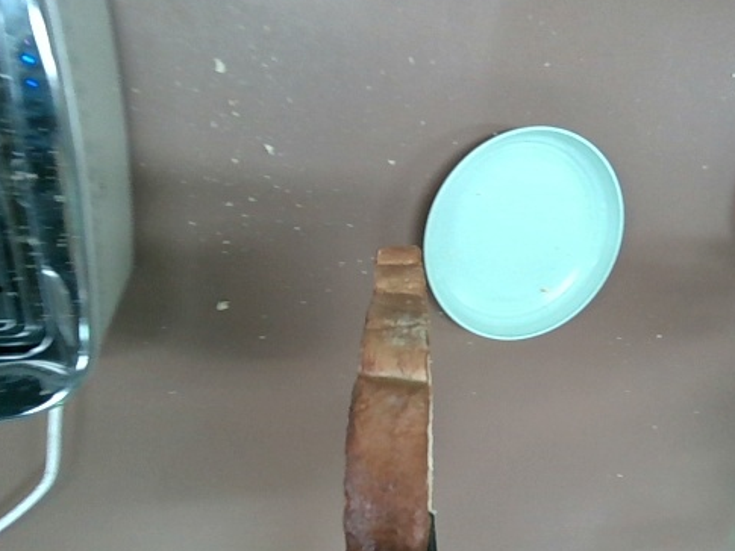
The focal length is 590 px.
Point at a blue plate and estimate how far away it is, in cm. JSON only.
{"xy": [523, 236], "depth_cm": 55.2}
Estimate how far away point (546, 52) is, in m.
0.493
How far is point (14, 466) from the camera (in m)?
0.486
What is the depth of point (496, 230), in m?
0.540
